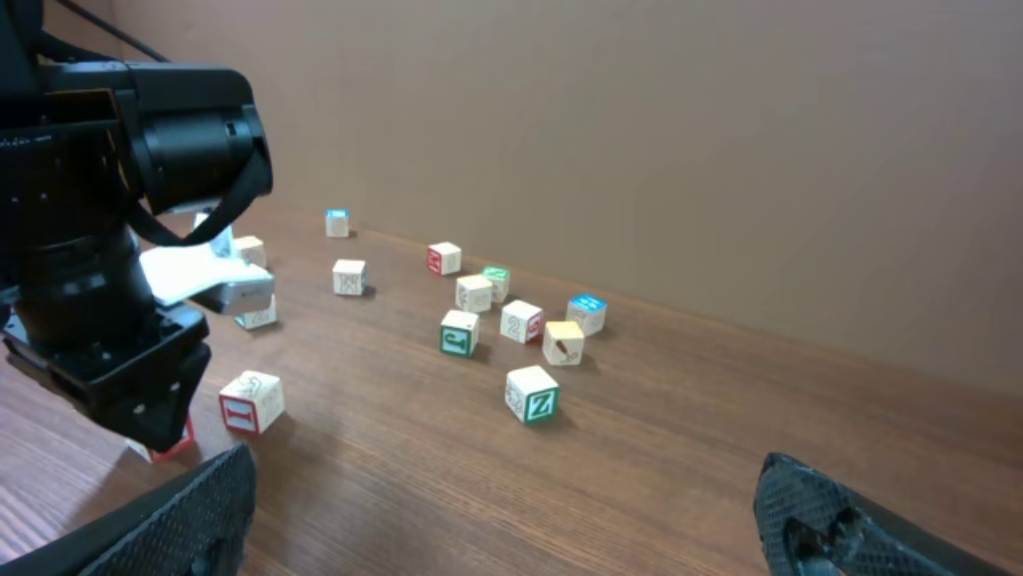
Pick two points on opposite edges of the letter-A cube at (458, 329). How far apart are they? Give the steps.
True size: about 4.0 cm
Endpoints: (455, 354), (462, 311)
Size in pixels = sqrt((462 - 455)^2 + (354 - 311)^2) = 44 px
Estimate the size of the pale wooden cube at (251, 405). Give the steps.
True size: about 4.2 cm
Endpoints: (251, 372), (251, 432)
Size in pixels = 432 - 372 = 60 px
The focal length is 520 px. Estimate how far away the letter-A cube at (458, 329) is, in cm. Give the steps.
Distance = focal length * true size / size in pixels = 520 * 4.0 / 44 = 47.3 cm
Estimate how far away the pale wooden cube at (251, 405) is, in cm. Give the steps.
Distance = focal length * true size / size in pixels = 520 * 4.2 / 60 = 36.4 cm
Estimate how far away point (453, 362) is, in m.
0.469
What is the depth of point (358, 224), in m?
0.785
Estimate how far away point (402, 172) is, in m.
0.720
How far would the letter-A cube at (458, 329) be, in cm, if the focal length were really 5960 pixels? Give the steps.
Distance = focal length * true size / size in pixels = 5960 * 4.0 / 44 = 541.8 cm
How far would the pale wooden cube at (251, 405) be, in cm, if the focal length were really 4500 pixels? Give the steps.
Distance = focal length * true size / size in pixels = 4500 * 4.2 / 60 = 315.0 cm
